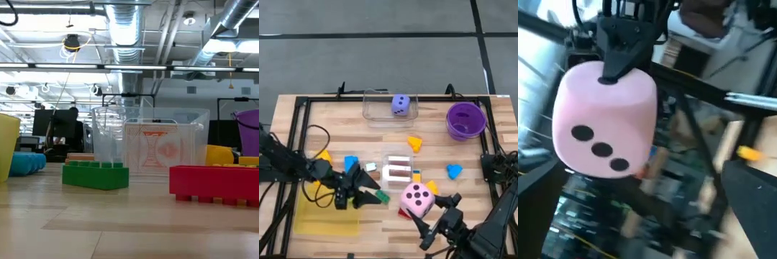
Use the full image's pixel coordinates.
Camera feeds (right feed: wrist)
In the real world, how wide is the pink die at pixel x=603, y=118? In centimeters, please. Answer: 7.9 cm
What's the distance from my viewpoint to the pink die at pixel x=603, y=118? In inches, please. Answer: 6.7 in
